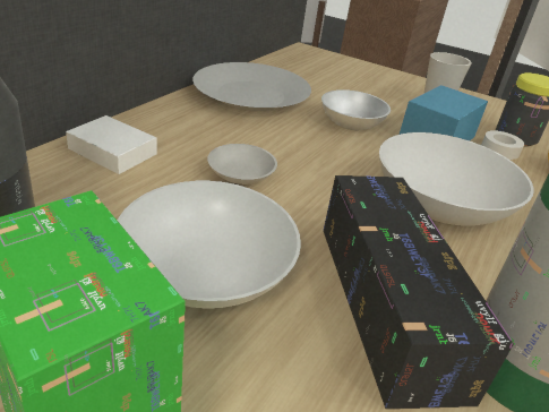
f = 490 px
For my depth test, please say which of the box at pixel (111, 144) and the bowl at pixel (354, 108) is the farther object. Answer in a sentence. Of the box at pixel (111, 144) and the bowl at pixel (354, 108), the one farther from the camera is the bowl.
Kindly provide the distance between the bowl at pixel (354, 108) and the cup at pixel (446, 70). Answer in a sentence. A string stretched from the bowl at pixel (354, 108) to the cup at pixel (446, 70) would measure 16 centimeters.
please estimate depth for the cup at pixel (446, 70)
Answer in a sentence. From the viewpoint of this photo, the cup at pixel (446, 70) is 80 centimeters away.
